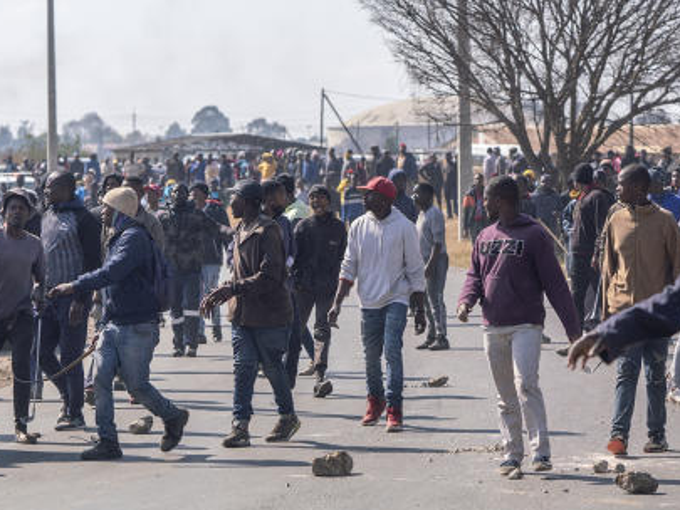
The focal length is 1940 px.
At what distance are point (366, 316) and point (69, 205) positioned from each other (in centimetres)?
233

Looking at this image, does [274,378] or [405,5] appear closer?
[274,378]

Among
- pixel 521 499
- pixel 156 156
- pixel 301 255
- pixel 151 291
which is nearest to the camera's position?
pixel 521 499

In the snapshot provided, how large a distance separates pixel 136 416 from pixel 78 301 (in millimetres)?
2125

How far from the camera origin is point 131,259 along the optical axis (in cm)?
1276

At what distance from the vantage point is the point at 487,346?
12074 millimetres

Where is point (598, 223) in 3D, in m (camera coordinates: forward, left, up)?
(15.20, -2.02, 0.24)

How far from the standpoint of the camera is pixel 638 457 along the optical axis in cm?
1253

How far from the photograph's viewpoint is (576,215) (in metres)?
15.3

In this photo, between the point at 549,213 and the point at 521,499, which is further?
the point at 549,213

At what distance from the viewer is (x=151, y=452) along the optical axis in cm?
1349

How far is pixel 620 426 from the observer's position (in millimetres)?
12461

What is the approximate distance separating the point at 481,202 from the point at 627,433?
1561 cm

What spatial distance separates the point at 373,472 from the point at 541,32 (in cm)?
3818

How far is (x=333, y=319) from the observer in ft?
54.8

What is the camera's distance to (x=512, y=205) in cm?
1207

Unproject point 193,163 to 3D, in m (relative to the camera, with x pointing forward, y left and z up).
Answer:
(68.83, 5.19, 3.25)

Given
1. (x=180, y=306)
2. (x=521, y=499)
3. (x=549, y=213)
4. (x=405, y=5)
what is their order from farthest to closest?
(x=405, y=5), (x=549, y=213), (x=180, y=306), (x=521, y=499)

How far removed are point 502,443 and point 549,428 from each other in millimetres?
1260

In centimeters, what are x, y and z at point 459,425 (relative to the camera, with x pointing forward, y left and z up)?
(1436, -88, -126)

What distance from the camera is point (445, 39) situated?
4889 cm

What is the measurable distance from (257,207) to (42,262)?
1596 mm
